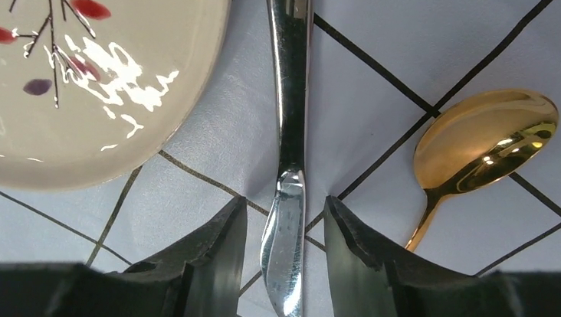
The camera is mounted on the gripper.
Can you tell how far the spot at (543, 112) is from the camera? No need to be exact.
10 cm

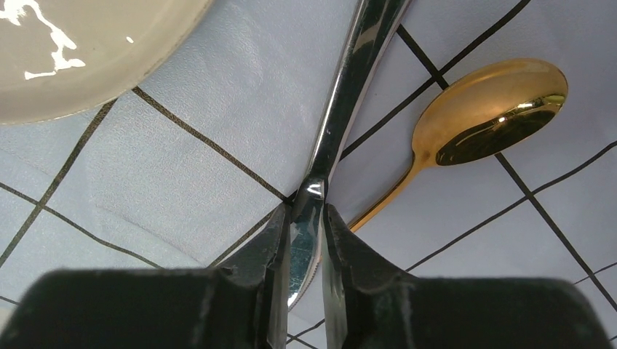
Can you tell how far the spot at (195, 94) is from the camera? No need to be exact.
12 cm

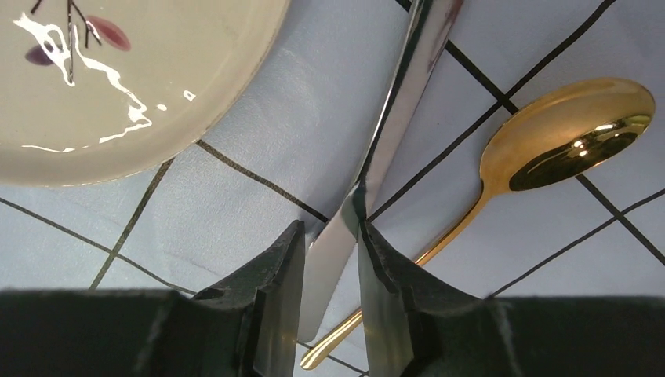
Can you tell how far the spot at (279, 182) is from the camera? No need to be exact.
14 cm

